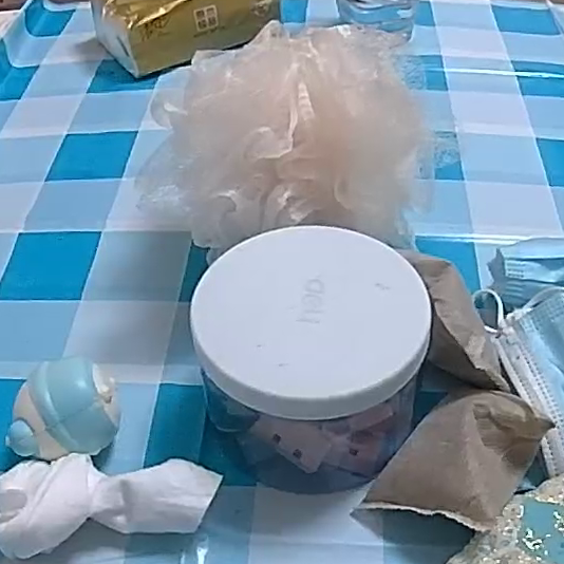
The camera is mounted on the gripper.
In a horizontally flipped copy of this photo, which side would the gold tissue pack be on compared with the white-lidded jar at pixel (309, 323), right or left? right
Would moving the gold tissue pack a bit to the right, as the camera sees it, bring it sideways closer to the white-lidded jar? yes
